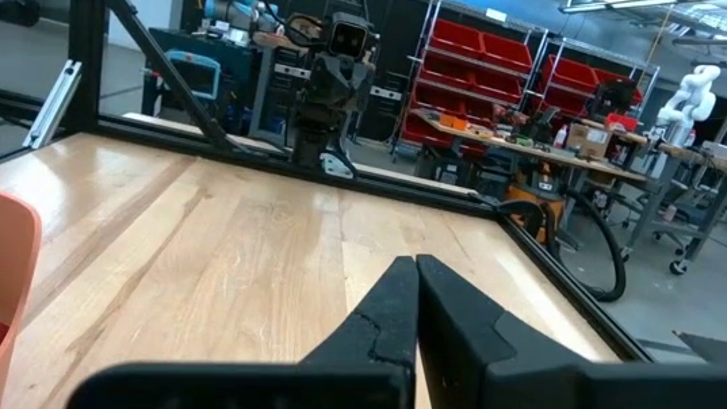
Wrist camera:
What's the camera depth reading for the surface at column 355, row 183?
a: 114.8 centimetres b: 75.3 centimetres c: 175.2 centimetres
b: 75.3 centimetres
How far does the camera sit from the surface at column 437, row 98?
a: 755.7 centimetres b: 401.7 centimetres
b: 401.7 centimetres
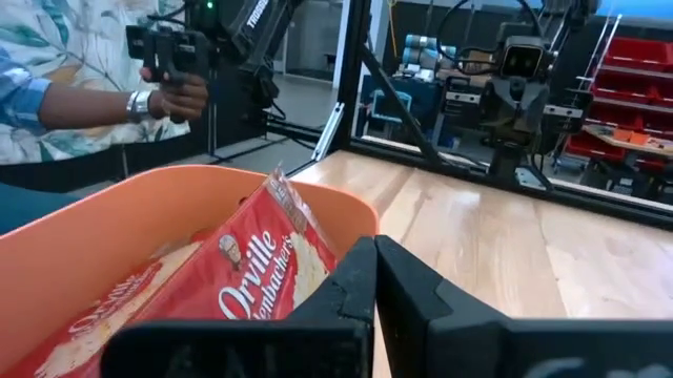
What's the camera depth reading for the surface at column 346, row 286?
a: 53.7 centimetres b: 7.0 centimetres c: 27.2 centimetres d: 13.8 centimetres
b: 7.0 centimetres
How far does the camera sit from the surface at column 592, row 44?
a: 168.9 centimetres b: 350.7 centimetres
b: 350.7 centimetres
